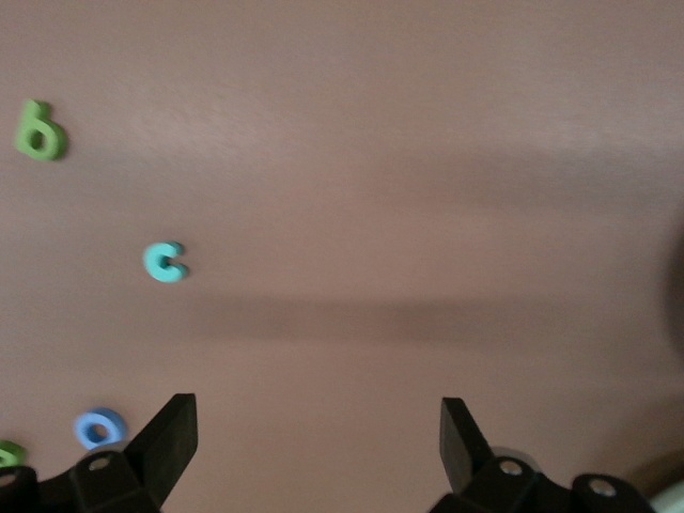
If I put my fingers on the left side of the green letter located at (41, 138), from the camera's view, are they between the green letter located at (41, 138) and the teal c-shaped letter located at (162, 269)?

No

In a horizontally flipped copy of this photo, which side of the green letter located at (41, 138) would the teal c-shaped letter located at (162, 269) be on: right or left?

Left

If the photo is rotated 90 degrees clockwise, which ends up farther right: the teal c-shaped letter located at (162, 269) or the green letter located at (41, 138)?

The green letter

